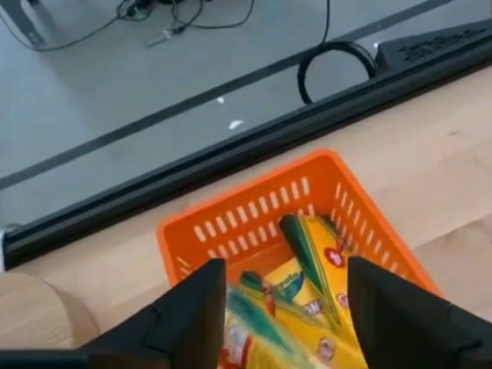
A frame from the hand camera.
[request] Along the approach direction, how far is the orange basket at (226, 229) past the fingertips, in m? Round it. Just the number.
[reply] 0.12
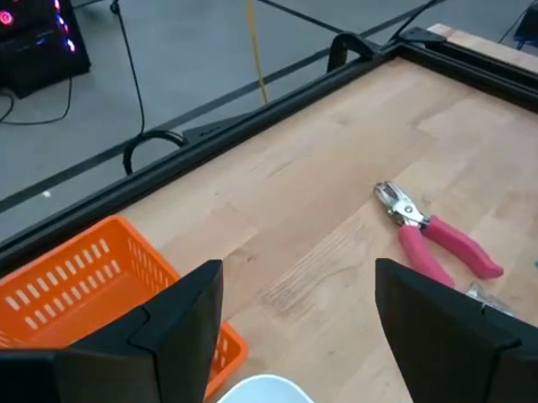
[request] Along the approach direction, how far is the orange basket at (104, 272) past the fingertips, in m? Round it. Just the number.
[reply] 0.16
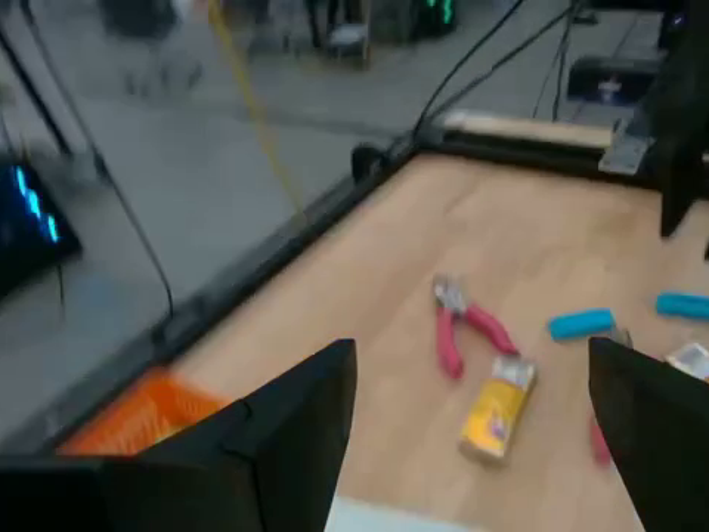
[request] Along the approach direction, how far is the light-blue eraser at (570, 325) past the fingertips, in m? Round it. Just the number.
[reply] 0.30
